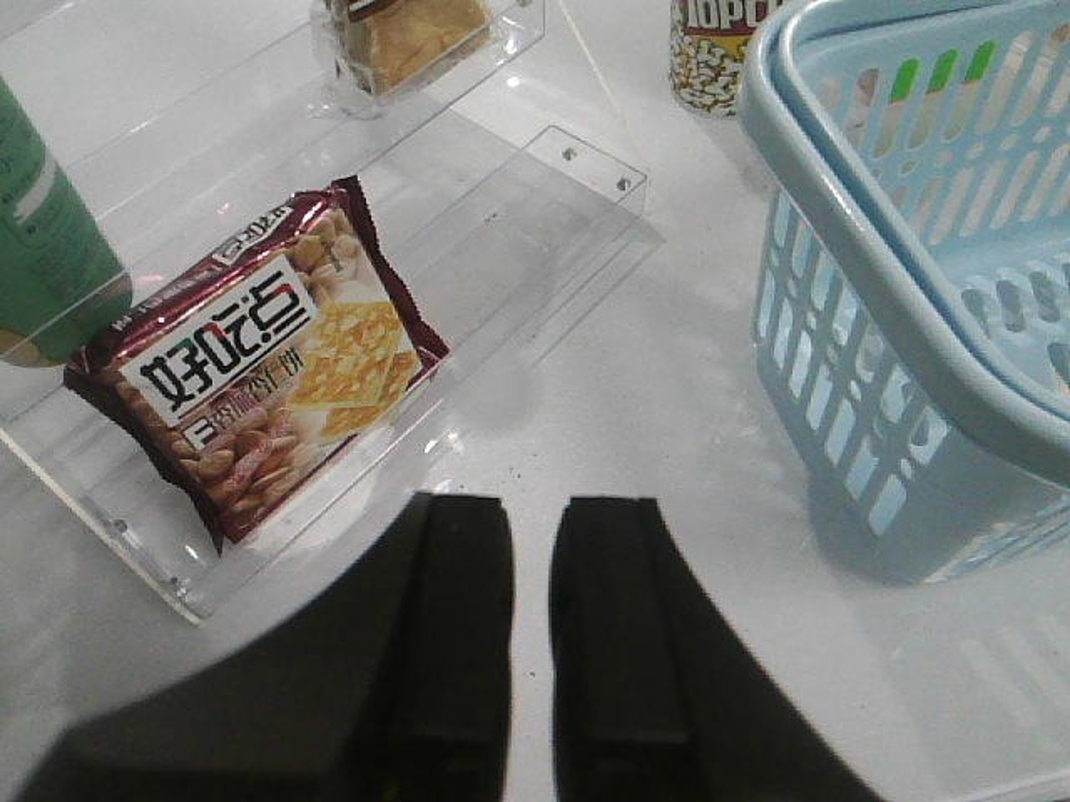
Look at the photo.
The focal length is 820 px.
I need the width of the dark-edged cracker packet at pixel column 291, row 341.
around 13.6 cm
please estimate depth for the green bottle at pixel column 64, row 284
around 32.5 cm
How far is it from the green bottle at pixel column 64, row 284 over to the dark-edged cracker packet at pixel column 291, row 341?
around 8.9 cm
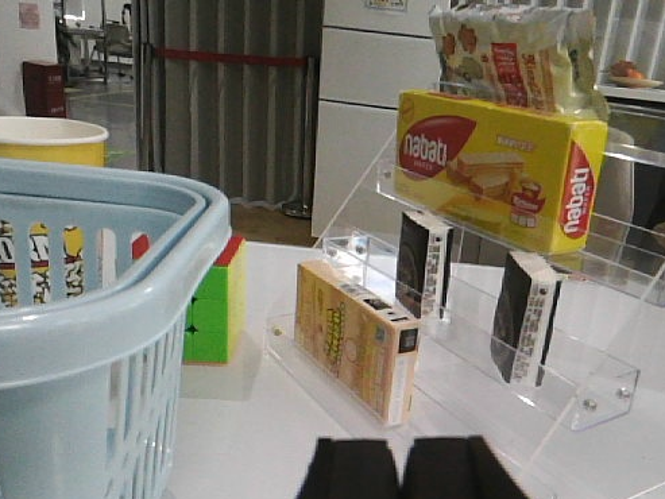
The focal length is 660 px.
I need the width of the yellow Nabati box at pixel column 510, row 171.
around 9.3 cm
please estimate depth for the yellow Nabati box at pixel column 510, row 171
around 48.0 cm
